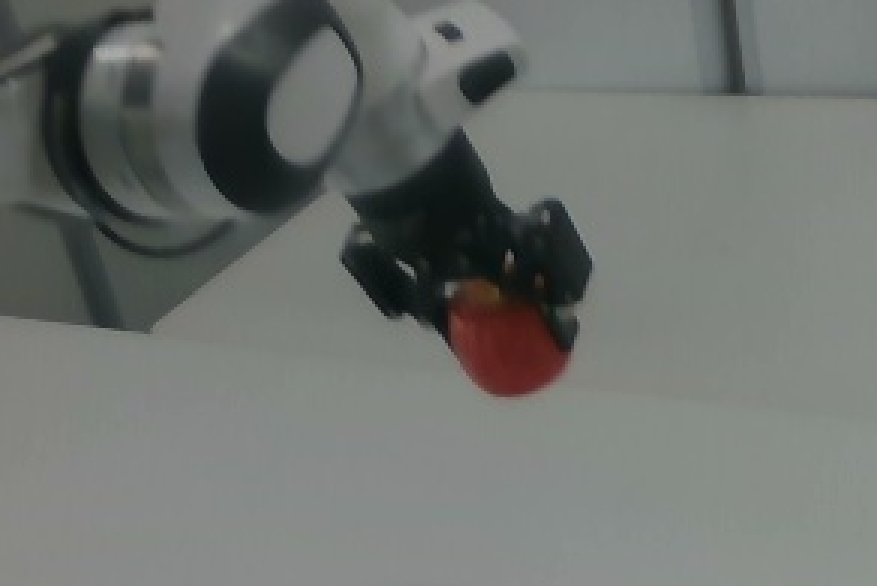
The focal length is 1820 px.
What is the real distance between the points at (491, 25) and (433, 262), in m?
0.14
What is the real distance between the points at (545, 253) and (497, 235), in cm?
2.9
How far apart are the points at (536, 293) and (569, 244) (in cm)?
3.7
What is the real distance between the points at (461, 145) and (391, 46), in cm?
8.2
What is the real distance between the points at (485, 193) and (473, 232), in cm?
2.5
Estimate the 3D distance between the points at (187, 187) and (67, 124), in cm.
6.9
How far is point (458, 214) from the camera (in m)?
0.99
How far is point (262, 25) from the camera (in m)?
0.84
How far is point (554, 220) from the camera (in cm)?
101.4
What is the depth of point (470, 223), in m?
1.01
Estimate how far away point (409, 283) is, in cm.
110.3
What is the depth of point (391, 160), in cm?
94.9
